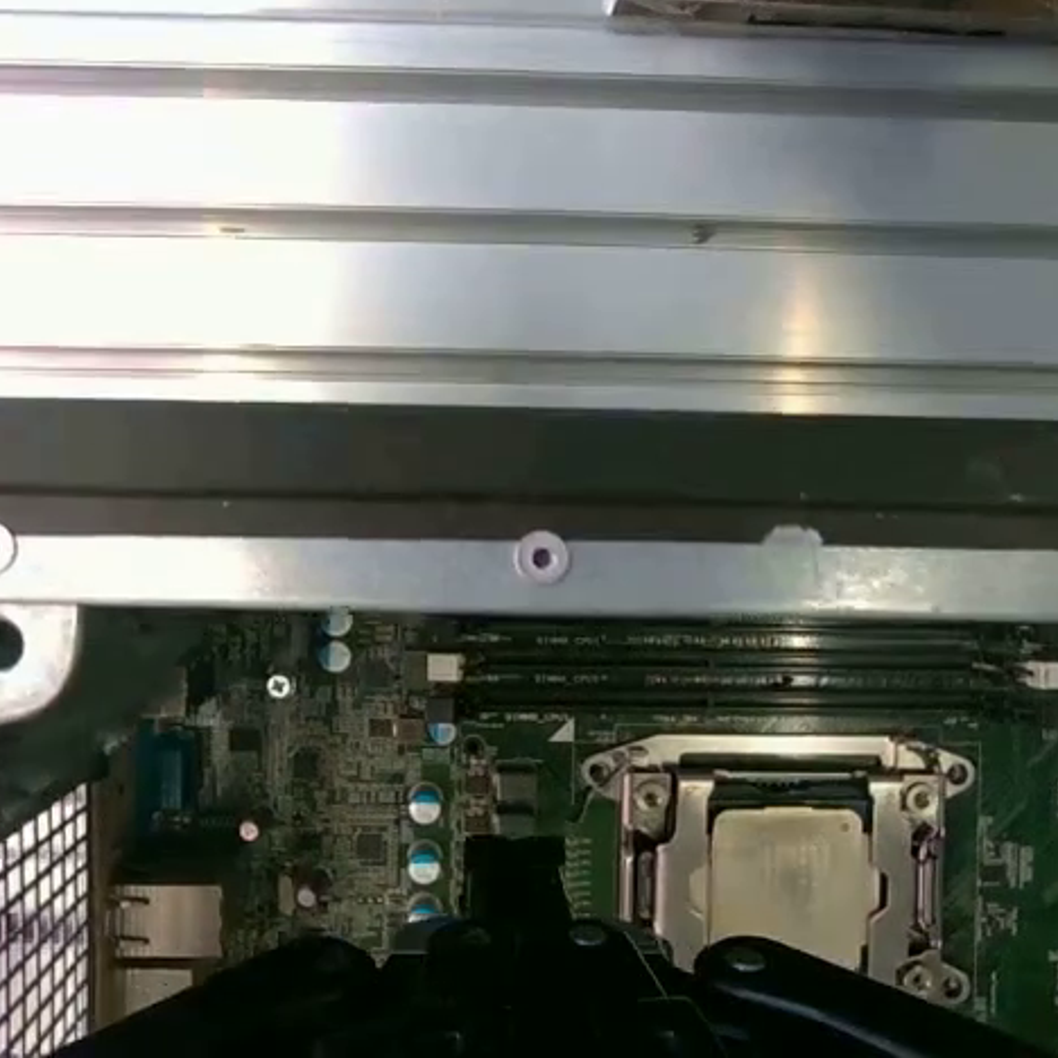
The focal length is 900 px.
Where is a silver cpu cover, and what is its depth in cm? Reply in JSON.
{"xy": [801, 842], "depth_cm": 22.4}
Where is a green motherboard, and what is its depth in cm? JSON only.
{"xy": [328, 762], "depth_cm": 22.9}
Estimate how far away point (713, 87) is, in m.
0.255
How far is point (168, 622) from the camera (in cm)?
15.7
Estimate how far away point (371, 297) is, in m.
0.255
